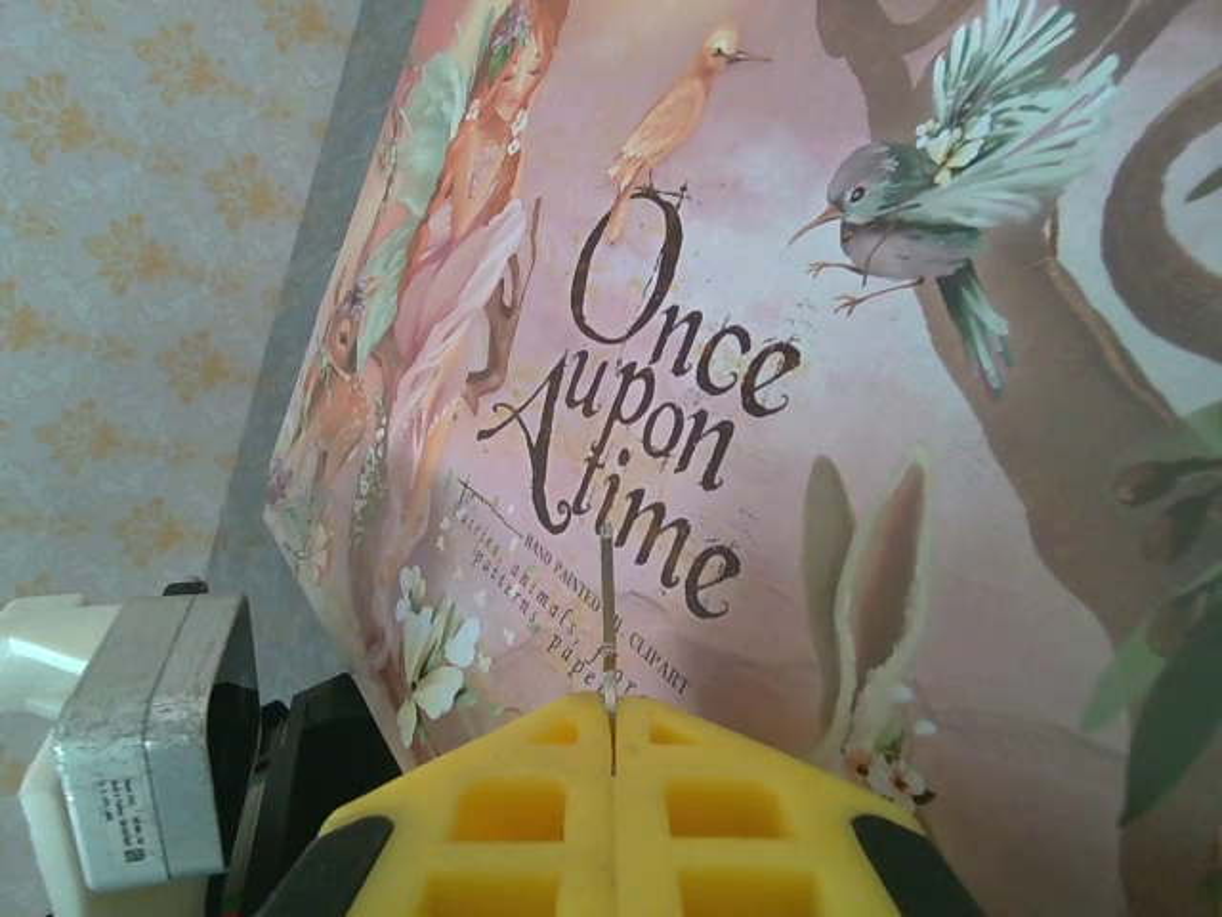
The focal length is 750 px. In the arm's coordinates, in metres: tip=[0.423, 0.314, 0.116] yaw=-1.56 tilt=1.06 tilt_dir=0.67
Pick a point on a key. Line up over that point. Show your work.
Key: at (608, 610)
Where the gripper would land: (683, 730)
Offset right in the image ≈ -0.013 m
Offset up in the image ≈ 0.017 m
Image right, in the arm's axes = (cos(yaw), sin(yaw)) = (cos(-1.56), sin(-1.56)) = (0.011, -1.000)
Image up, in the arm's axes = (-sin(yaw), cos(yaw)) = (1.000, 0.011)
Move = offset right · image right + offset up · image up = -0.013 · (0.011, -1.000) + 0.017 · (1.000, 0.011) = (0.017, 0.013) m
Target = tip + move = (0.423, 0.314) + (0.017, 0.013) = (0.440, 0.327) m
Distance to move = √(0.017² + 0.013²) = 0.021 m
Lined up to begin with (within 0.02 m)? 0.021 ≥ 0.02, so no
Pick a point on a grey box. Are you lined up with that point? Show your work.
Grey box: at (146, 767)
Where the gripper would land: (683, 730)
Offset right in the image ≈ -0.084 m
Offset up in the image ≈ -0.007 m
Image right, in the arm's axes = (cos(yaw), sin(yaw)) = (cos(-1.56), sin(-1.56)) = (0.011, -1.000)
Image up, in the arm's axes = (-sin(yaw), cos(yaw)) = (1.000, 0.011)
Move = offset right · image right + offset up · image up = -0.084 · (0.011, -1.000) + (-0.007) · (1.000, 0.011) = (-0.008, 0.084) m
Target = tip + move = (0.423, 0.314) + (-0.008, 0.084) = (0.415, 0.398) m
Distance to move = √((-0.008)² + 0.084²) = 0.084 m
Lined up (within 0.02 m)? 0.084 ≥ 0.02, so no
